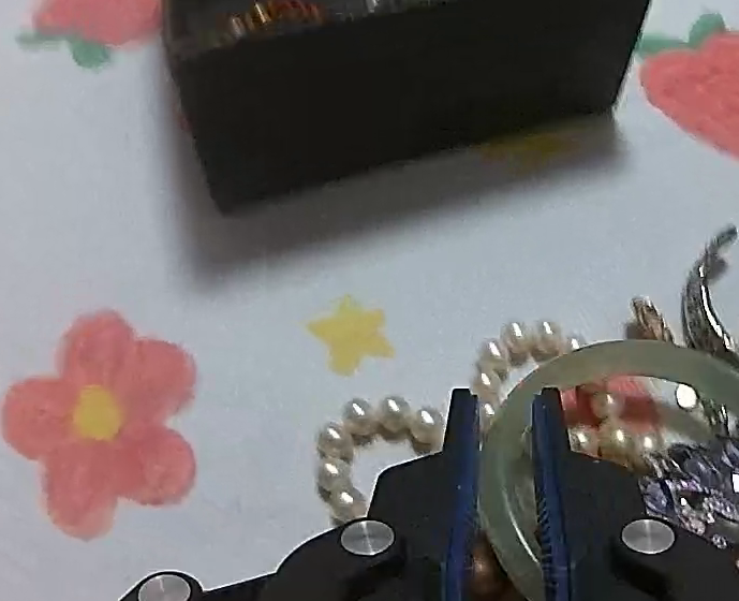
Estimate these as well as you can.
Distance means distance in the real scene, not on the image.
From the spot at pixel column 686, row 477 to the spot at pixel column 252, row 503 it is 9.0 centimetres.
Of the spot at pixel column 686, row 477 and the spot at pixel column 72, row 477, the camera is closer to the spot at pixel column 686, row 477.
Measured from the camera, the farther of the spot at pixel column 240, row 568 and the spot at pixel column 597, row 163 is the spot at pixel column 597, row 163.
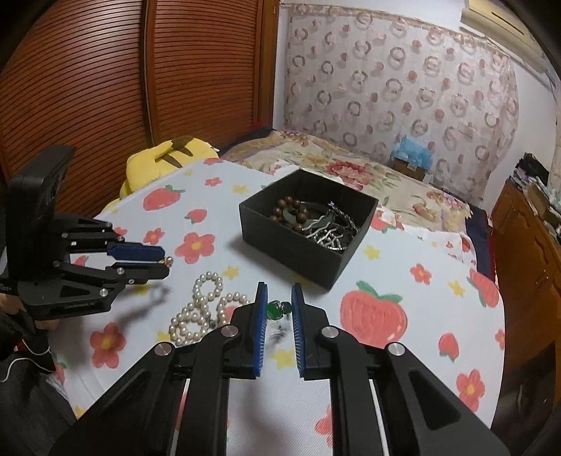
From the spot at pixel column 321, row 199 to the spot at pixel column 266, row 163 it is 79.2 centimetres.
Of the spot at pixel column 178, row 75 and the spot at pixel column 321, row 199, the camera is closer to the spot at pixel column 321, row 199.
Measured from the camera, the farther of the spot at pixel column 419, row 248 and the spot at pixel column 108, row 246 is the spot at pixel column 419, row 248.
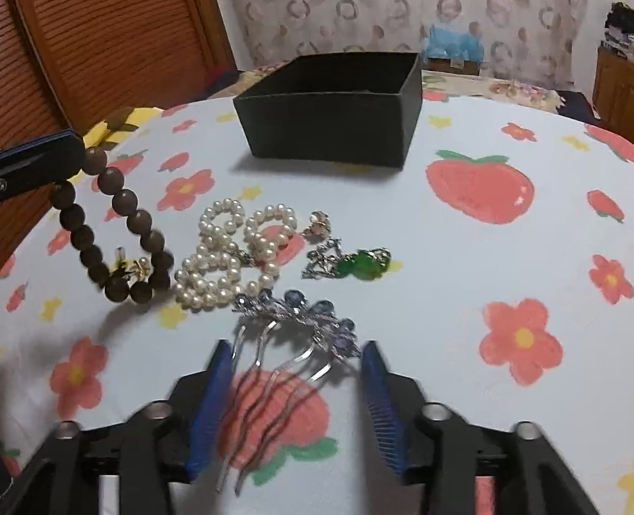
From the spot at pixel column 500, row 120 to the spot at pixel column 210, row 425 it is 32.7 centimetres.
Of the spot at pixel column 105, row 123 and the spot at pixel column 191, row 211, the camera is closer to the spot at pixel column 191, row 211.
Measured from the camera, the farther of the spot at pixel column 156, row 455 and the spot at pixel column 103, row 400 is the spot at pixel column 103, row 400.
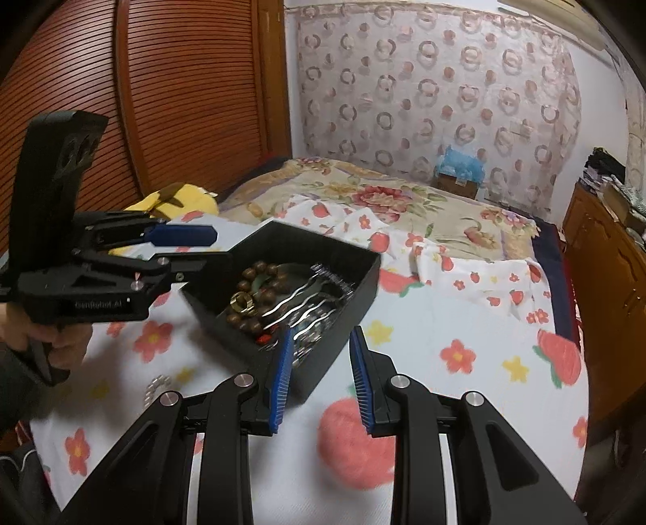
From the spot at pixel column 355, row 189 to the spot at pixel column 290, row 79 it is 149.6 centimetres.
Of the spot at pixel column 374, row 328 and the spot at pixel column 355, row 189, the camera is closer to the spot at pixel column 374, row 328.
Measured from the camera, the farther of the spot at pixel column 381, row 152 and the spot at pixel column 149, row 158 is the spot at pixel column 381, row 152.
